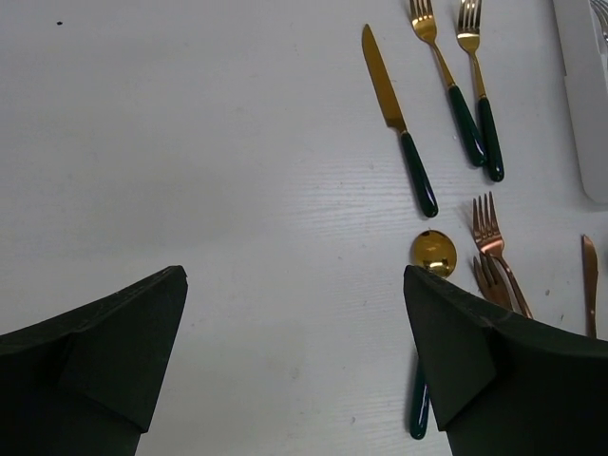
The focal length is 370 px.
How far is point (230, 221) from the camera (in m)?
0.325
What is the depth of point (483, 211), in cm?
35.2
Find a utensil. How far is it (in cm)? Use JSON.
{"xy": [389, 104], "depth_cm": 35.2}
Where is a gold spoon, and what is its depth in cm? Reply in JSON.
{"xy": [433, 249], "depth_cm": 33.9}
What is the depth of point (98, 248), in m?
0.310
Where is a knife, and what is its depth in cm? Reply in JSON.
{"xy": [590, 256], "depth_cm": 36.2}
